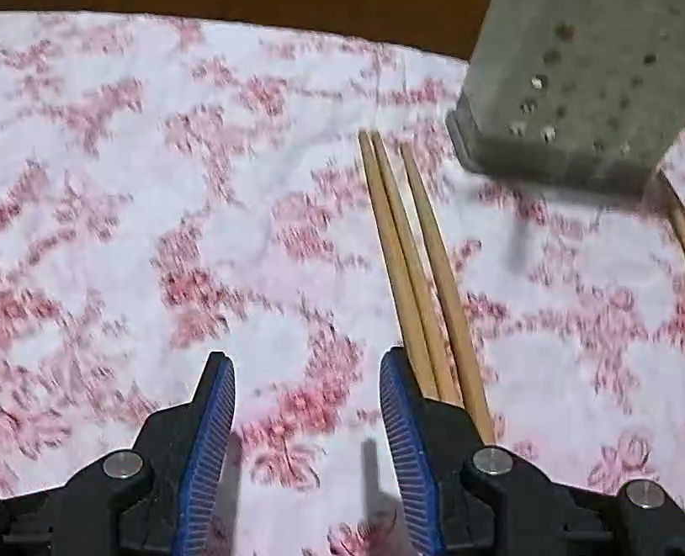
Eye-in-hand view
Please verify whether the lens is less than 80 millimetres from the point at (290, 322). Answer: No
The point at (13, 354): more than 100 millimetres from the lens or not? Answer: Yes
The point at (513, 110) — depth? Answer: It's 238 millimetres away.
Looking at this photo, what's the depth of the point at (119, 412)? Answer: About 149 millimetres.
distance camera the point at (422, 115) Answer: The camera is 293 millimetres from the point at (422, 115).
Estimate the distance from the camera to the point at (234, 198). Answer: 220 millimetres, roughly.
